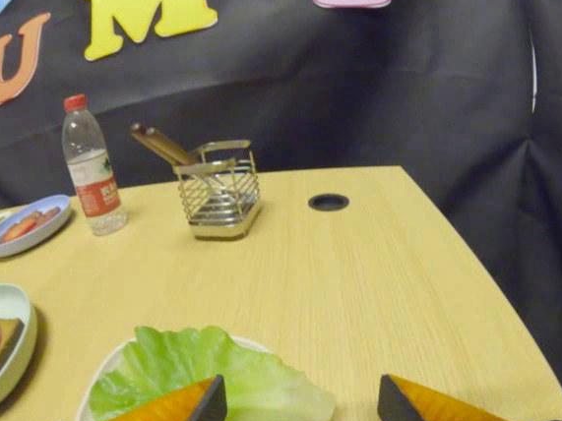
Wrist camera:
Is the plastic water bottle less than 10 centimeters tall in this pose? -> no
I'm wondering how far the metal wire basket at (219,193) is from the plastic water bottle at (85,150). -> That's roughly 21.0 centimeters.
